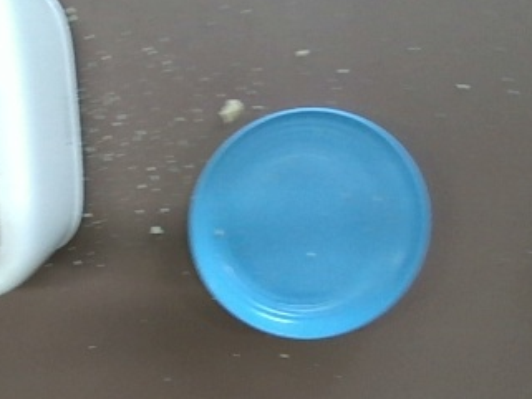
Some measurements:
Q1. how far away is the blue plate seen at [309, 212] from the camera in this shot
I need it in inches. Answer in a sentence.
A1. The camera is separated from the blue plate seen at [309, 212] by 21.8 inches.

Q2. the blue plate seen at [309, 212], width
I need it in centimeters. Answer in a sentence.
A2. The real width of the blue plate seen at [309, 212] is roughly 20.1 centimeters.

